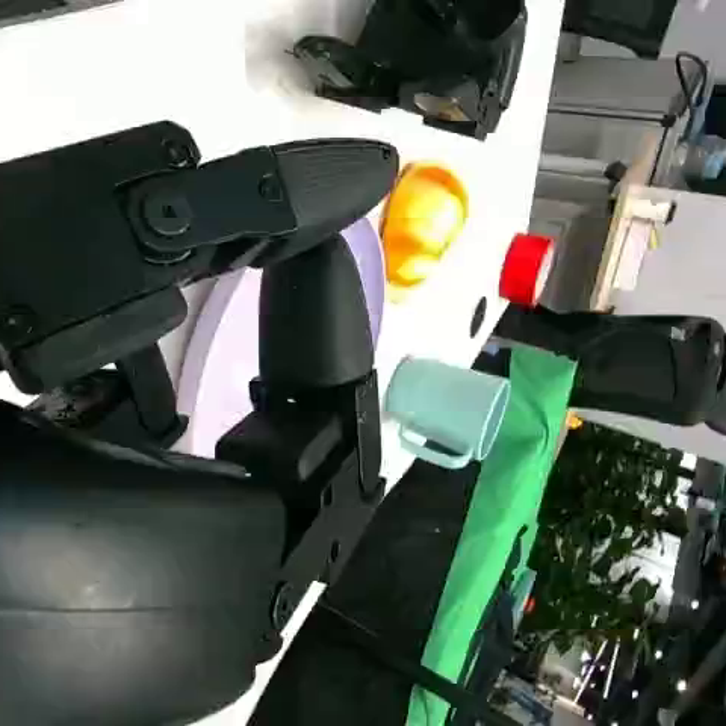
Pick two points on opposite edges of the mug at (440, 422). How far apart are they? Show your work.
True span ≈ 9.2 cm
Edges: (430, 462), (454, 367)
Apparent span = √((454 − 430)² + (462 − 367)²) = 98 px
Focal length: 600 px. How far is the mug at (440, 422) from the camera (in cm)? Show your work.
Depth = focal length × true span ÷ apparent span = 600 × 9.2 ÷ 98 = 56.3 cm
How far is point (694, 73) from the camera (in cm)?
170.5
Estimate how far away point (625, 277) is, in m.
1.686
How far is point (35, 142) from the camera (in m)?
0.180
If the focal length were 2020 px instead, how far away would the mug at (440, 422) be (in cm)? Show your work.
Depth = focal length × true span ÷ apparent span = 2020 × 9.2 ÷ 98 = 189.6 cm
